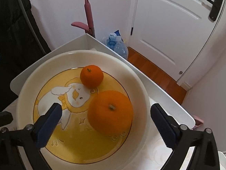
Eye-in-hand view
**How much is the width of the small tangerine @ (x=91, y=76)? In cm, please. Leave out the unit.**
3.5

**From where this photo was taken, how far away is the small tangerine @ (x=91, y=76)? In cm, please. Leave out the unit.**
14.8

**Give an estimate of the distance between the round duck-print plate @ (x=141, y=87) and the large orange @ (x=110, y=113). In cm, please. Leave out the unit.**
5.9

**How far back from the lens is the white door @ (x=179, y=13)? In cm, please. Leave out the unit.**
59.6

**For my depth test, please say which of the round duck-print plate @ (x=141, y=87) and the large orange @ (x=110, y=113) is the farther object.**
round duck-print plate

